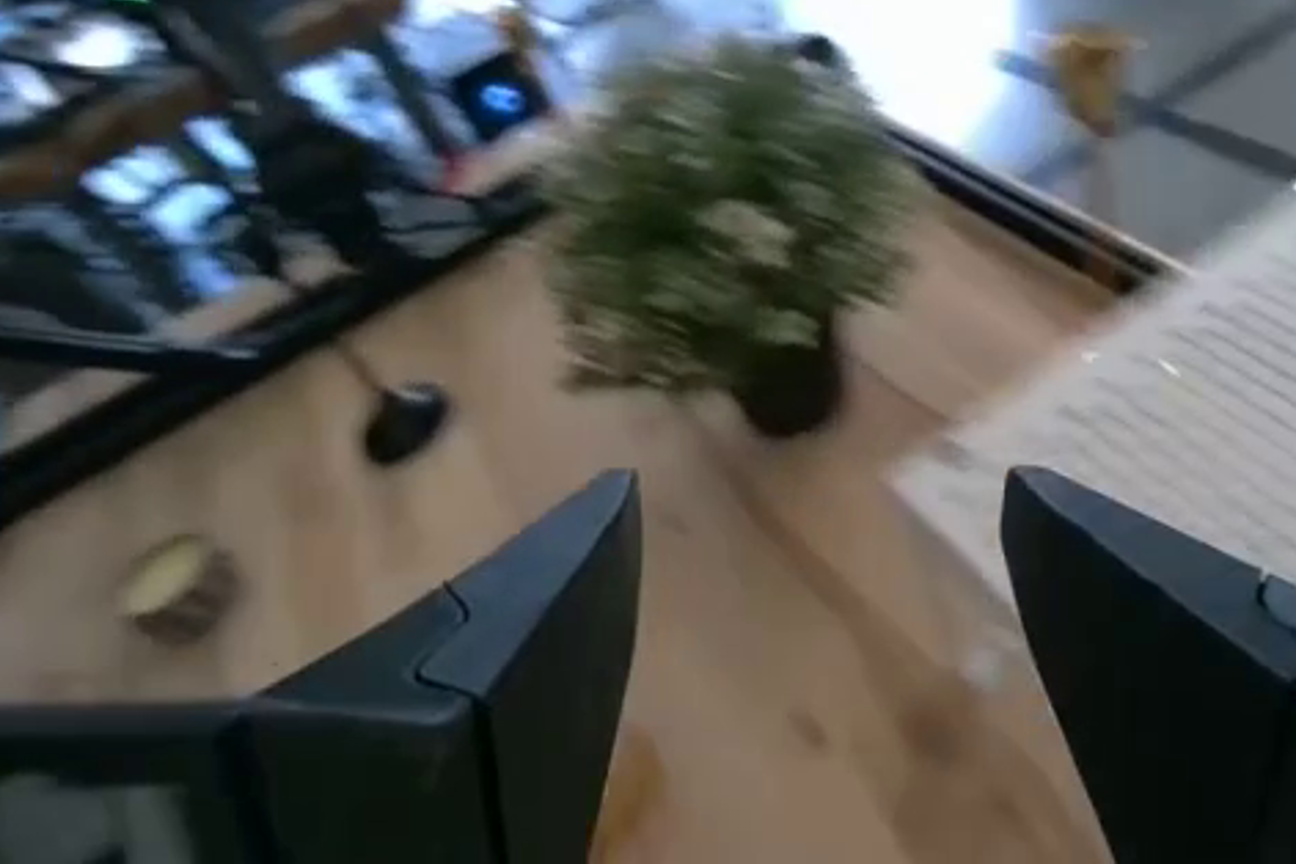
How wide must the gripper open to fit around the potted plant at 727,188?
17.1 cm
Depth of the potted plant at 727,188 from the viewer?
36.7 cm
